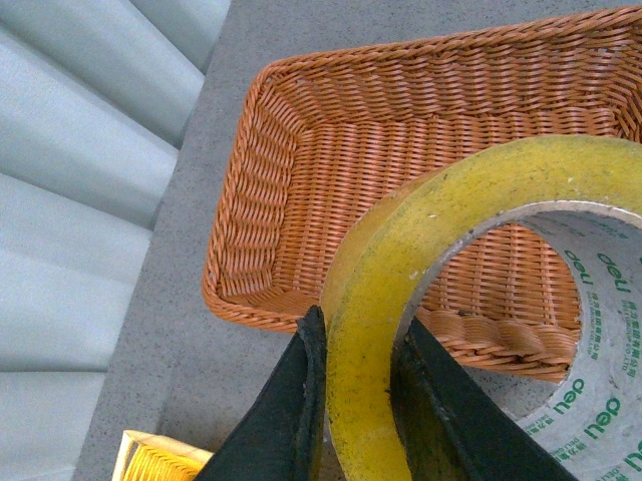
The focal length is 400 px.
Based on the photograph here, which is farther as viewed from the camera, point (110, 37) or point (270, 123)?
point (110, 37)

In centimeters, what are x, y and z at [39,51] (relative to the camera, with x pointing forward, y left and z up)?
(37.3, 26.4, 18.3)

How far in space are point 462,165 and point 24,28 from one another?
445mm

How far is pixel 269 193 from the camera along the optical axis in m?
0.387

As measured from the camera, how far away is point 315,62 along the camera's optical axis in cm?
35.2

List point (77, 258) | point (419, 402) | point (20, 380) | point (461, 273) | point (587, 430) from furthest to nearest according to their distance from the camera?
point (77, 258) > point (20, 380) > point (461, 273) > point (587, 430) > point (419, 402)

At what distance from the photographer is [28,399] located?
0.367 metres

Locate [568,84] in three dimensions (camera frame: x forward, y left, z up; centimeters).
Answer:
(30.0, -18.8, 12.3)

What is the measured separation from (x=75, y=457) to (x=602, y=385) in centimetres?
48.7

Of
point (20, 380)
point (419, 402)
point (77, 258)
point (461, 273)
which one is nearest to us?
point (419, 402)

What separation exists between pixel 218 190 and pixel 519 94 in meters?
0.313

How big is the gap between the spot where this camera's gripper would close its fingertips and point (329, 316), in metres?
0.014

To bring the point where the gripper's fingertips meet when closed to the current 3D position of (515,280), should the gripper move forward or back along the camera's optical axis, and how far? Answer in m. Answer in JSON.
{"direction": "forward", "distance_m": 0.189}

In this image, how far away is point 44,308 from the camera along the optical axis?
379mm

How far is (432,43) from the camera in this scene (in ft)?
1.025

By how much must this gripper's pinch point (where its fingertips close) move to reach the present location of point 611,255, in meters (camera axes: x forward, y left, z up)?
(0.007, -0.070, 0.016)

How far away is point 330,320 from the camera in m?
0.088

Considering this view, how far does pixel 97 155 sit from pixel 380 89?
0.302 meters

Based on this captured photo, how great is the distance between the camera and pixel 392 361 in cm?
8.9

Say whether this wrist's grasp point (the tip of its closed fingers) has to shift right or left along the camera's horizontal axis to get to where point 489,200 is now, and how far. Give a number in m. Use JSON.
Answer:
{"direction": "right", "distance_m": 0.025}

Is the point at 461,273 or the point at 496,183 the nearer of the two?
the point at 496,183

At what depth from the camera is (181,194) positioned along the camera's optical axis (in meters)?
0.481

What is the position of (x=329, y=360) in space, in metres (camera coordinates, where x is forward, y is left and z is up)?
(0.085, -0.002, -0.024)

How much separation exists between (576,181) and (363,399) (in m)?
0.065

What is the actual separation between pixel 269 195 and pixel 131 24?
0.263 meters

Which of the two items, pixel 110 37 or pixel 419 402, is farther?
pixel 110 37

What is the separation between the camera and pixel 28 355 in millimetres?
375
